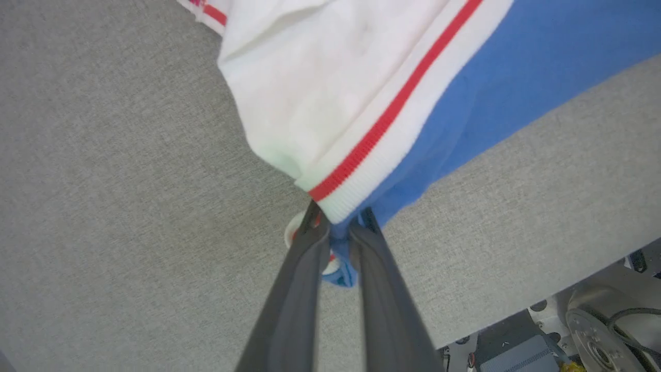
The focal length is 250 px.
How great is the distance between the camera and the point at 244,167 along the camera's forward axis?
0.15 meters

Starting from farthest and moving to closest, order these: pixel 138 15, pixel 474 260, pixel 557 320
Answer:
1. pixel 557 320
2. pixel 474 260
3. pixel 138 15

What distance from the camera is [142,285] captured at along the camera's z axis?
0.17 metres

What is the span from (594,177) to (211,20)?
236 mm

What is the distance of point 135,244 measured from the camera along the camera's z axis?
0.525ft

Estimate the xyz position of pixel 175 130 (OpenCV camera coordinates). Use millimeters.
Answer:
(-88, -27, 145)

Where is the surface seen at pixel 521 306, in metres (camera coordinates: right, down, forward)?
(0.134, 0.089, 0.169)

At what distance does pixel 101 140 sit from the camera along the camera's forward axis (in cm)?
14.8

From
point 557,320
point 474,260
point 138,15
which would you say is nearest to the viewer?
point 138,15

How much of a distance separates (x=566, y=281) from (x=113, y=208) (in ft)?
0.99

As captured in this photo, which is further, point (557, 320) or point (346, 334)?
point (557, 320)

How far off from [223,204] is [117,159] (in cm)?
6.9

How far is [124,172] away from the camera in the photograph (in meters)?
0.15

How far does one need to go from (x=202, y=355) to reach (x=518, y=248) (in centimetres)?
22.7

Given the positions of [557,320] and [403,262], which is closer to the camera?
[403,262]

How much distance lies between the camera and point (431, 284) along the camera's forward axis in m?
0.16

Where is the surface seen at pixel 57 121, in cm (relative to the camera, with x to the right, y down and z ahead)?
(-16.6, -3.5, 14.8)

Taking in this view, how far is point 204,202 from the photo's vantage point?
6.04 inches

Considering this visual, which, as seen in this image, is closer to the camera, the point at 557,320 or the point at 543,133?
the point at 543,133

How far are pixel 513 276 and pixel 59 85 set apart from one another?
0.31m

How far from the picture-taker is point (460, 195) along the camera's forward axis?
5.84 inches

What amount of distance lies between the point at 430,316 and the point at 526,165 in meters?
0.11

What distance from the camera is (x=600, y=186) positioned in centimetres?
14.6
